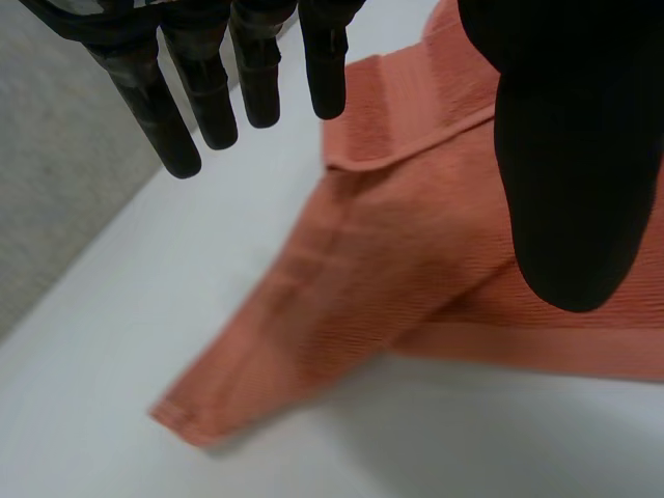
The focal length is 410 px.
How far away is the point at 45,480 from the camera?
10.49 inches

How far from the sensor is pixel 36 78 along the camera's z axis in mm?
497

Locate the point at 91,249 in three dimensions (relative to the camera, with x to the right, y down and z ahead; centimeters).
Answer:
(-32.6, -0.4, 54.7)

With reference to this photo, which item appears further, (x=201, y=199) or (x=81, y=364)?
(x=201, y=199)

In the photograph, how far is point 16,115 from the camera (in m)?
0.49

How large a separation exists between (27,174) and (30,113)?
0.248 ft

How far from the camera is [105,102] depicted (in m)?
0.55

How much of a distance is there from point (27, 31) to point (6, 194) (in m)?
0.20

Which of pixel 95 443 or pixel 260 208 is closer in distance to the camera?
pixel 95 443

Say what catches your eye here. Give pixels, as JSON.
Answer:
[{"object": "towel", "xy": [394, 259]}]

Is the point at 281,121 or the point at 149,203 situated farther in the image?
the point at 149,203

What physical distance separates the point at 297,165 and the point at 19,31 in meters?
0.41

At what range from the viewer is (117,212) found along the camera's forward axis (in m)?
0.58

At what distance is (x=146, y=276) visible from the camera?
14.57 inches

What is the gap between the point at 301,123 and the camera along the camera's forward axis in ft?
1.27

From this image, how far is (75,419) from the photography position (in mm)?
291

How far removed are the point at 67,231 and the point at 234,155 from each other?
29.1cm

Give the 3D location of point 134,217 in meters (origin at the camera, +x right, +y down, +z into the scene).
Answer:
(-0.253, -0.045, 0.516)
